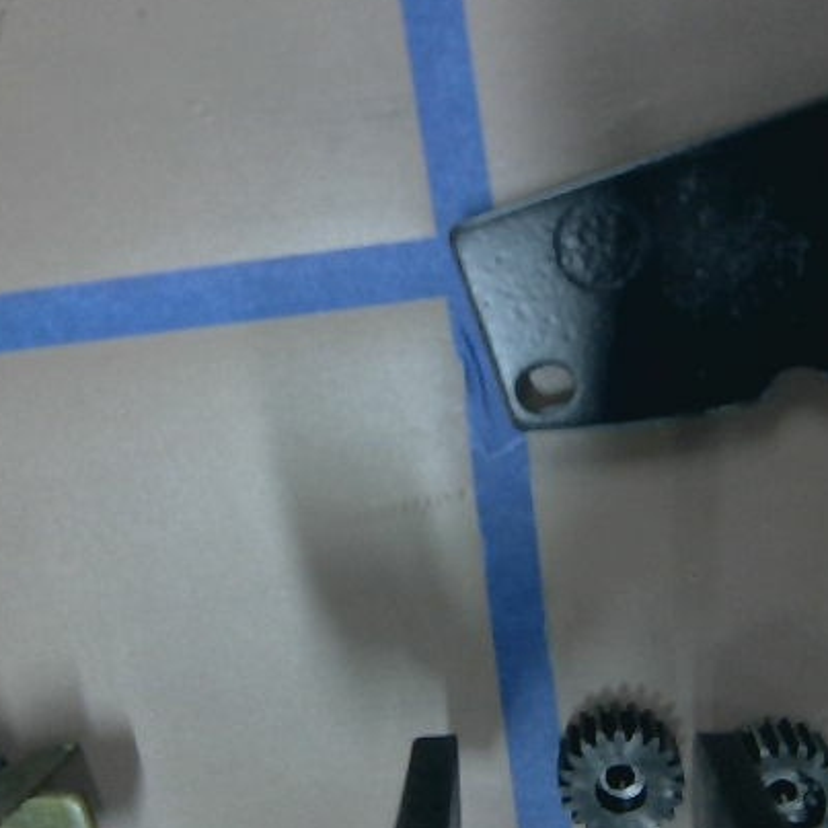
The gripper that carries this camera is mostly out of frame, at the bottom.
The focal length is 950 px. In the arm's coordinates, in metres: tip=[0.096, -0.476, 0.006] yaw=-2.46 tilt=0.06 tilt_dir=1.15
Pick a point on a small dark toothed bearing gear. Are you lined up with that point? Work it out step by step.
Small dark toothed bearing gear: pixel (621, 763)
Where the gripper would land: (573, 766)
Error right in the picture ≈ 0.009 m
Error up in the picture ≈ 0.000 m
Picture right, in the arm's axes = (cos(yaw), sin(yaw)) = (cos(-2.46), sin(-2.46)) = (-0.777, -0.630)
Picture up, in the arm's axes = (-sin(yaw), cos(yaw)) = (0.630, -0.777)
Move = error right · picture right + error up · picture up = 0.009 · (-0.777, -0.630) + 0.000 · (0.630, -0.777) = (-0.007, -0.006) m
Target = tip + move = (0.096, -0.476) + (-0.007, -0.006) = (0.089, -0.482) m
Distance to move = √((-0.007)² + (-0.006)²) = 0.009 m
Lined up (within 0.02 m)? 0.009 < 0.02, so yes
